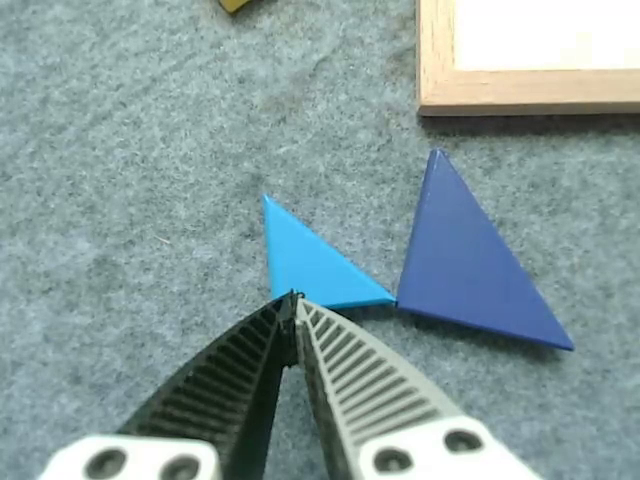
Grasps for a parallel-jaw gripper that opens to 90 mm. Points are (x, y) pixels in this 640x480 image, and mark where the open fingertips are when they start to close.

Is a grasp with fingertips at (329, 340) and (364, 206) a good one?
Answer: Yes

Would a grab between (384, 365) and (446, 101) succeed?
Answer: No

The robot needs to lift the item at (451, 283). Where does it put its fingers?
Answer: [[246, 244], [560, 277]]

